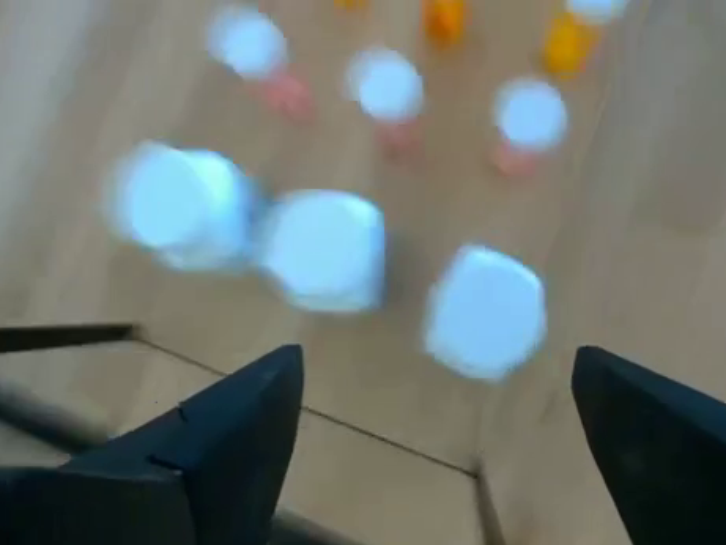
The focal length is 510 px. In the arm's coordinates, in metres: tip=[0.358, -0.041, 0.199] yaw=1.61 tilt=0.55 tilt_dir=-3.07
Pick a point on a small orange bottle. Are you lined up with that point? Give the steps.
Small orange bottle: pixel (441, 37)
Spot straight below the gripper: (416, 385)
Offset right in the image ≈ 0.015 m
Offset up in the image ≈ 0.181 m
Image right, in the arm's axes = (cos(yaw), sin(yaw)) = (cos(1.61), sin(1.61)) = (-0.039, 0.999)
Image up, in the arm's axes = (-sin(yaw), cos(yaw)) = (-0.999, -0.039)
Move = offset right × image right + offset up × image up = 0.015 × (-0.039, 0.999) + 0.181 × (-0.999, -0.039) = (-0.181, 0.008) m
Goal = tip + move = (0.358, -0.041) + (-0.181, 0.008) = (0.177, -0.033) m
Length of the move = √((-0.181)² + 0.008²) = 0.181 m
Lined up (within 0.02 m)? 0.181 ≥ 0.02, so no
